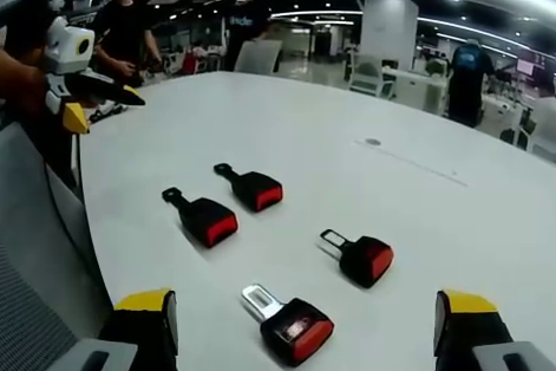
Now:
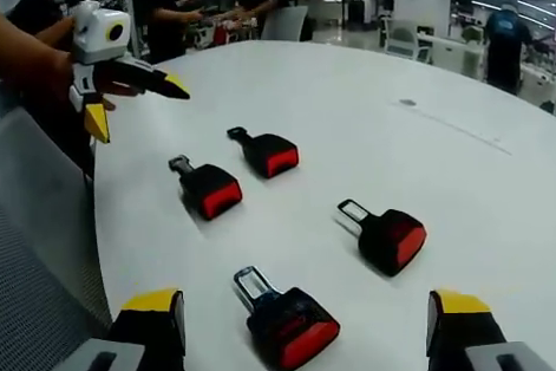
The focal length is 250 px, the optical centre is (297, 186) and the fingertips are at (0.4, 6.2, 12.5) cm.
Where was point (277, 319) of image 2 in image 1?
[285, 322]
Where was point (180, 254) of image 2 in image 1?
[187, 276]
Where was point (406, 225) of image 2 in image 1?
[377, 247]
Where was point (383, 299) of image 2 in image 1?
[362, 305]
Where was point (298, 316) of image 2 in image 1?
[302, 318]
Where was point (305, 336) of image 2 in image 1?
[309, 333]
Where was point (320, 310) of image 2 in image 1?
[318, 313]
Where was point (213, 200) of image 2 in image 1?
[214, 230]
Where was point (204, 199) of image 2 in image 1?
[207, 229]
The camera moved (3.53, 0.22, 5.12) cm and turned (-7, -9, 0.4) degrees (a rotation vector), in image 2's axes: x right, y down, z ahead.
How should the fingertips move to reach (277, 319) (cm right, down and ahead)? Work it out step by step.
Same point in image 1: (285, 322)
Lens distortion: significant, but it mostly cancels in the depth
With the camera's turn undone = (285, 322) rotated by (7, 9, -0.4) degrees = (325, 285)
Disparity in x = 325 − 277 = 48 px
Pixels from centre = 325 − 297 = 28 px
Depth = (focal length × move right − pixels from centre × move ahead) / disparity = (250 × 3.53 − 28 × 5.12) / 48 = (882.5 − 143.36) / 48 = 739.14 / 48 = 15.4 cm
Right of the camera ≈ -1.3 cm
Down from the camera ≈ 9.1 cm
From the fingertips = (right, down, depth) − fingertips = (-1.3, 9.1, 15.4) − (0.4, 6.2, 12.5) = (-1.7, 2.9, 2.9) cm
Would closing now pinch that exact spot? no
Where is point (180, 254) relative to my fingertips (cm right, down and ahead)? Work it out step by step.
Same point in image 1: (187, 276)
Lens distortion: significant, but it mostly cancels in the depth
With the camera's turn undone = (187, 276) rotated by (7, 9, -0.4) degrees = (235, 240)
Disparity in x = 235 − 180 = 55 px
Pixels from centre = 235 − 297 = -62 px
Depth = (focal length × move right − pixels from centre × move ahead) / disparity = (250 × 3.53 − (-62) × 5.12) / 55 = (882.5 − (-317.44)) / 55 = 1199.94 / 55 = 21.8 cm
Right of the camera ≈ -11.4 cm
Down from the camera ≈ 6.6 cm
From the fingertips = (right, down, depth) − fingertips = (-11.4, 6.6, 21.8) − (0.4, 6.2, 12.5) = (-11.8, 0.4, 9.3) cm
Would closing now pinch that exact spot? no
